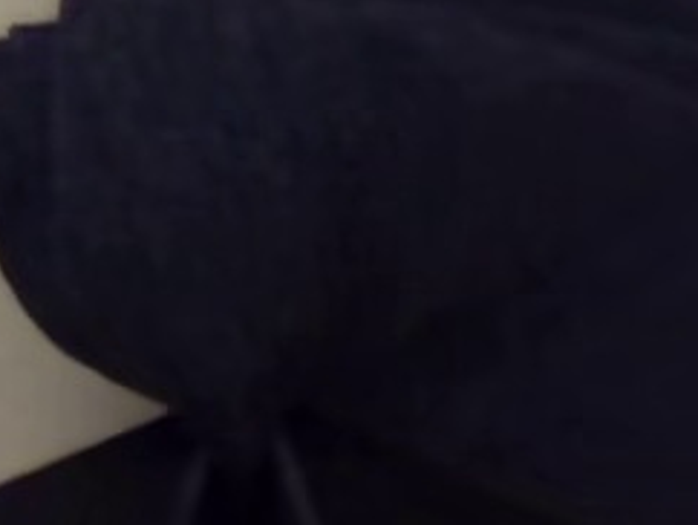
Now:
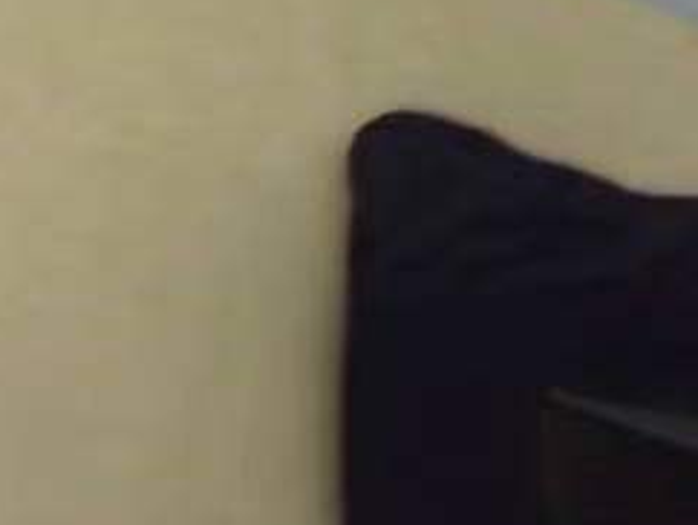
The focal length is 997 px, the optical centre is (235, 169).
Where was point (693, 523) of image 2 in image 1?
on the gripper
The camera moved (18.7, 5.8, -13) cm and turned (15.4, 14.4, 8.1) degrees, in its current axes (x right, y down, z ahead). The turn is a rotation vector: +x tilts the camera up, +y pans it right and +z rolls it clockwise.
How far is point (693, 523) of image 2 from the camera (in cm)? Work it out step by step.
Match in image 1: it moves with the camera, so can't triangulate
Depth ~ 7.5 cm
